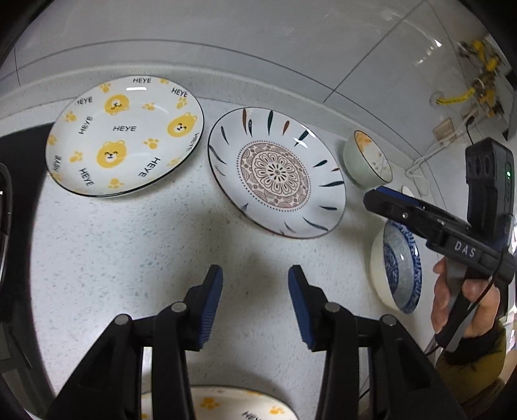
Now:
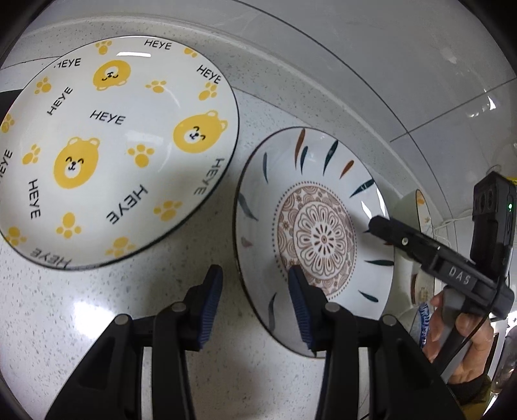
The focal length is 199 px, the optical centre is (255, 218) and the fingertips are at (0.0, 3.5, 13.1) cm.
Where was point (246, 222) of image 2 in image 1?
[219, 163]
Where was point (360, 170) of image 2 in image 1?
[296, 125]
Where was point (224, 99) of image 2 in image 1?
[192, 105]
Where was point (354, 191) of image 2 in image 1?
[297, 141]
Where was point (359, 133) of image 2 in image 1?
[293, 103]
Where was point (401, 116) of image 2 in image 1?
[322, 80]
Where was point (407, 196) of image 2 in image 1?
[351, 138]
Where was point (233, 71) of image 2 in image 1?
[194, 86]
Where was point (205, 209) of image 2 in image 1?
[193, 155]
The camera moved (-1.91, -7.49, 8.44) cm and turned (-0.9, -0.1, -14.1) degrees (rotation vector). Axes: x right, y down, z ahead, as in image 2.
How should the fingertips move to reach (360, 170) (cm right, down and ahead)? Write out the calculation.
In image 1: (296, 125)
Lens distortion: too large to triangulate
Depth ≈ 19.4 cm
Right of the camera ≈ 11.5 cm
Down from the camera ≈ -5.3 cm
Offset = (right, down, depth) − fingertips = (11.5, -5.3, 19.4) − (0.0, 3.5, 13.1) = (11.5, -8.8, 6.3) cm
Is that point where the fingertips would close? no
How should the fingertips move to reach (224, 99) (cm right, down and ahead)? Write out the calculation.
In image 1: (192, 105)
Lens distortion: too large to triangulate
Depth ≈ 13.0 cm
Right of the camera ≈ -2.4 cm
Down from the camera ≈ -8.9 cm
Offset = (right, down, depth) − fingertips = (-2.4, -8.9, 13.0) − (0.0, 3.5, 13.1) = (-2.4, -12.4, -0.1) cm
Is that point where the fingertips would close? no
